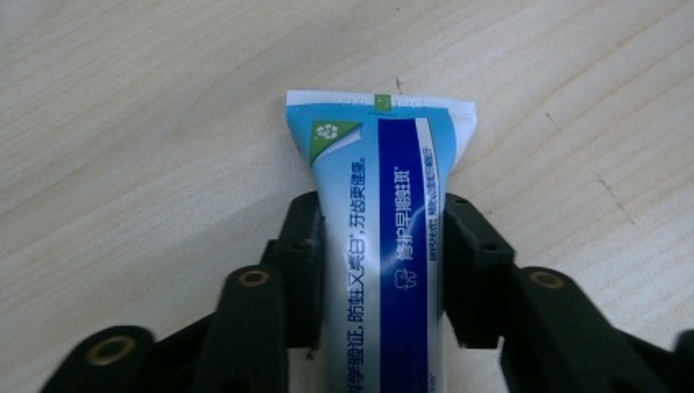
### Estimate the real-world distance between the surface at (17, 305) and the surface at (216, 251).
6.6cm

### Tell me the distance between the camera and the surface at (293, 126).
9.4cm

### Distance, the surface at (20, 339) to the surface at (41, 223)?
3.6cm

### distance from camera to the surface at (233, 97)?
12.2cm

